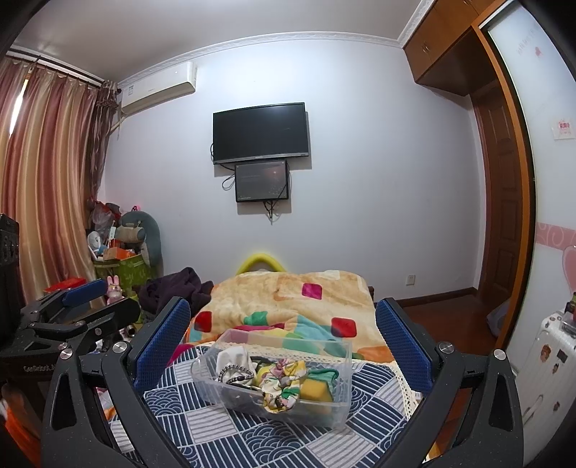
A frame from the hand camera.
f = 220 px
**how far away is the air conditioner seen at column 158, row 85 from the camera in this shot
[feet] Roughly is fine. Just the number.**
5

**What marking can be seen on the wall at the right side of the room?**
The wall has pink heart shapes on it.

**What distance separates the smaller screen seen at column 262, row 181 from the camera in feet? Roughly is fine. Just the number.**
5

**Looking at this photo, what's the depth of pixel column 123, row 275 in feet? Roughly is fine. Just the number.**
4

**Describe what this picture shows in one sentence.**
A gripper with blue-padded jaws faces a bedroom where a clear box of assorted items sits on a bed, with two dark screens and an air conditioner on the wall behind.

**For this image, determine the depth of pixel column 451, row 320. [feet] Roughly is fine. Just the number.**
4

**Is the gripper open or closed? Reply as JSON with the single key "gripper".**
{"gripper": "open"}

